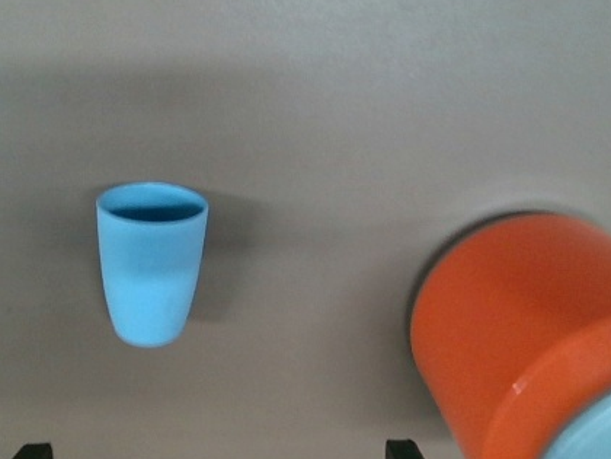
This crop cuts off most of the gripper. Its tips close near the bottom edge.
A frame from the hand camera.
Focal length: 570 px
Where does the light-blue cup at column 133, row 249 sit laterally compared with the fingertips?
Left 7.1 centimeters.
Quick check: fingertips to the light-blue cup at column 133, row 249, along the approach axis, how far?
22.0 centimeters.
